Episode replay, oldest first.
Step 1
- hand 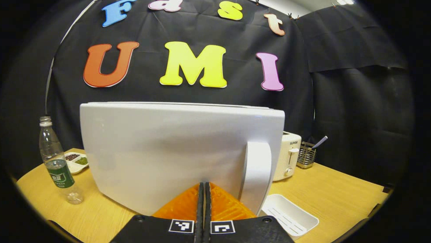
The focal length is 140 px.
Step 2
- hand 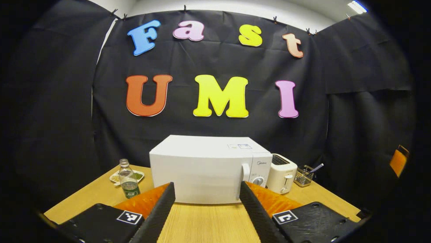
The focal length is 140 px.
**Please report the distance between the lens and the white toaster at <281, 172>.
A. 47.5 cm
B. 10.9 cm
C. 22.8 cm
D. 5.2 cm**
A

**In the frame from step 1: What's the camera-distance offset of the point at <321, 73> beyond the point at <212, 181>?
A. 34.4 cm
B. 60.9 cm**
B

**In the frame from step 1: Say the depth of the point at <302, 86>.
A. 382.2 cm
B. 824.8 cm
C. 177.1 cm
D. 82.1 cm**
D

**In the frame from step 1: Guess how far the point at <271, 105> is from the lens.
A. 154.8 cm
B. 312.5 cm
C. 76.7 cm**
C

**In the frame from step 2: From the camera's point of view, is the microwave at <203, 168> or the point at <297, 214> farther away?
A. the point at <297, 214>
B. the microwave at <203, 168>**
B

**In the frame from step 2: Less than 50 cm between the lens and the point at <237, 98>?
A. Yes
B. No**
B

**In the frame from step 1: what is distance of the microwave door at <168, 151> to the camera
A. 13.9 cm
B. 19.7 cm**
A

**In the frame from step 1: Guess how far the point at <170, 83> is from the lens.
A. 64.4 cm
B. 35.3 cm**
A

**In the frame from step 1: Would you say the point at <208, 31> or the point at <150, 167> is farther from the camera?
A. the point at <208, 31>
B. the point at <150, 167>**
A

